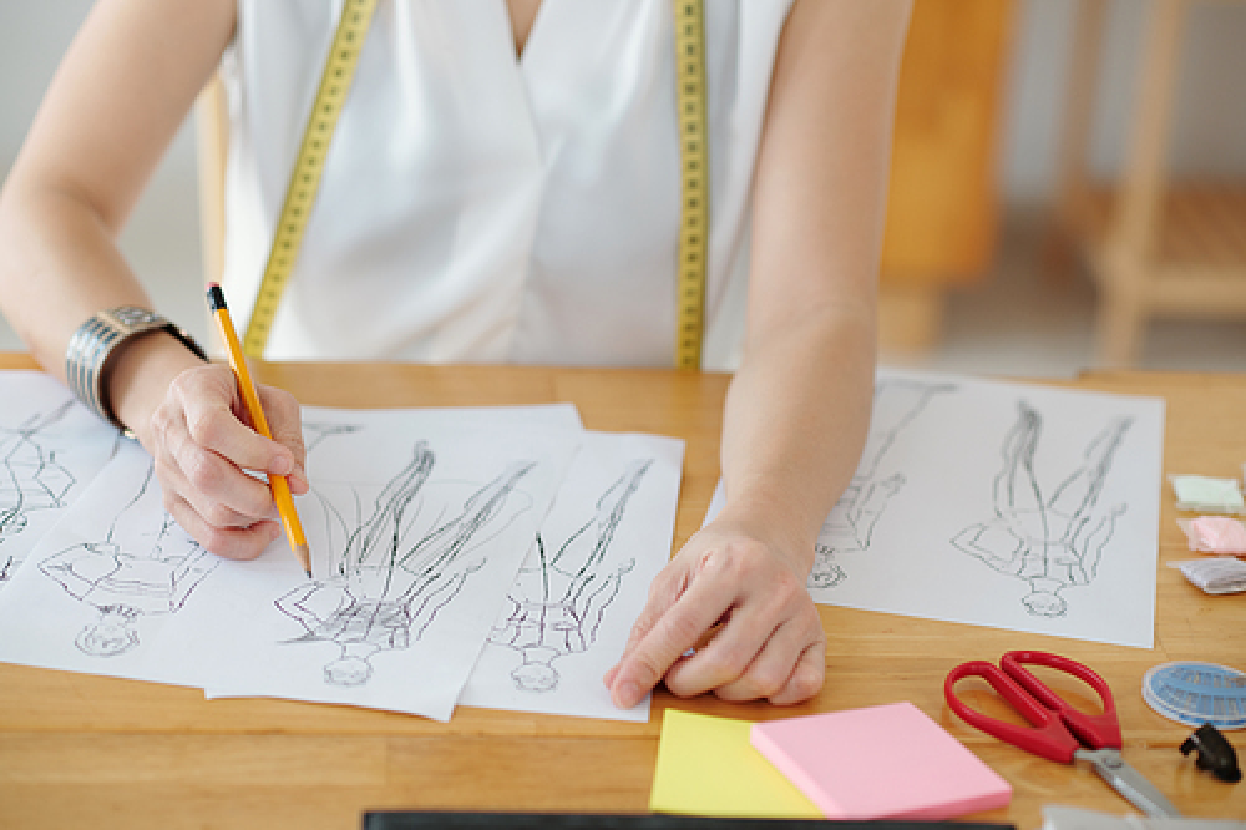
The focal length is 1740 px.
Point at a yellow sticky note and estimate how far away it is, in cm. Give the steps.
Position in the image: (718, 773)
Edge pixels: (659, 746), (821, 816)
Size in pixels = √((821 - 659)² + (816 - 746)²) = 176 px
True size ≈ 7.6 cm
Depth = focal length · true size / size in pixels = 1740 · 7.6 / 176 = 75.1 cm
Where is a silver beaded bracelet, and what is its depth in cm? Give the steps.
Position in the image: (103, 350)
Edge pixels: (71, 387), (153, 312)
Size in pixels = √((153 - 71)² + (387 - 312)²) = 111 px
True size ≈ 6.3 cm
Depth = focal length · true size / size in pixels = 1740 · 6.3 / 111 = 98.8 cm
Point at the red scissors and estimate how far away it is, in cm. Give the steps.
Position in the image: (1057, 721)
Edge pixels: (960, 664), (1179, 813)
Size in pixels = √((1179 - 960)² + (813 - 664)²) = 265 px
True size ≈ 11.8 cm
Depth = focal length · true size / size in pixels = 1740 · 11.8 / 265 = 77.5 cm
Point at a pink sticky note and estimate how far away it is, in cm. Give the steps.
Position in the image: (880, 763)
Edge pixels: (751, 739), (1010, 788)
Size in pixels = √((1010 - 751)² + (788 - 739)²) = 264 px
True size ≈ 11.4 cm
Depth = focal length · true size / size in pixels = 1740 · 11.4 / 264 = 75.1 cm
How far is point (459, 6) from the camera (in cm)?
115.9
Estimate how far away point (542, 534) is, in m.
0.928
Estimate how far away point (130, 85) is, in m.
1.100
